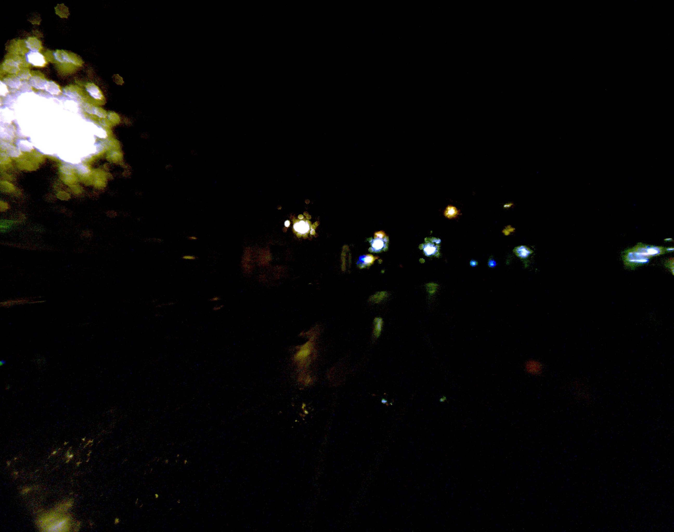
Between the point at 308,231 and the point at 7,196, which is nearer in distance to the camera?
the point at 7,196

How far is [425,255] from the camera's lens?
49658 mm

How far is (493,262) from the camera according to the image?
1430 inches

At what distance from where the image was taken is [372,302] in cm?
1076

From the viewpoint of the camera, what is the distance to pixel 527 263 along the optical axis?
3434 centimetres

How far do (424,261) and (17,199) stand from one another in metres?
51.2

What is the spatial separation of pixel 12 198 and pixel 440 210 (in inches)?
1950

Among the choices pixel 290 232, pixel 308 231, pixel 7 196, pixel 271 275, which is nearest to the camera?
pixel 7 196

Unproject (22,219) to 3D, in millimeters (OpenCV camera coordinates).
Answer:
(-6927, -1068, 5189)

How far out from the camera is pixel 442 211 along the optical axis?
4500 centimetres

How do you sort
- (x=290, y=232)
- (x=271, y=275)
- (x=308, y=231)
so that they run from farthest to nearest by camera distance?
1. (x=308, y=231)
2. (x=290, y=232)
3. (x=271, y=275)

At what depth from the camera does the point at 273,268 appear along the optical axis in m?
14.2

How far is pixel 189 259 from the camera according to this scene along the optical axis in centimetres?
967

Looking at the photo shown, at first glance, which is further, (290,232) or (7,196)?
(290,232)

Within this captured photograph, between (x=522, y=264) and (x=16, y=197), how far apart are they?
43.8m

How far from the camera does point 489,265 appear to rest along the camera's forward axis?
37.2 metres

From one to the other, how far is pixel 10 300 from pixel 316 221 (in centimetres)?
1474

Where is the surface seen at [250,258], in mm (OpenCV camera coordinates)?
(-4784, -534, 12907)

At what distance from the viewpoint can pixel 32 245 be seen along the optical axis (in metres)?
5.37

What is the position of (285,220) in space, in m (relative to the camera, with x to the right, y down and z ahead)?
(-3.43, -3.12, 15.25)

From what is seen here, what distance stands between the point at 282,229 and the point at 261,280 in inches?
145

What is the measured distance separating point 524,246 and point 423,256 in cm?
1866
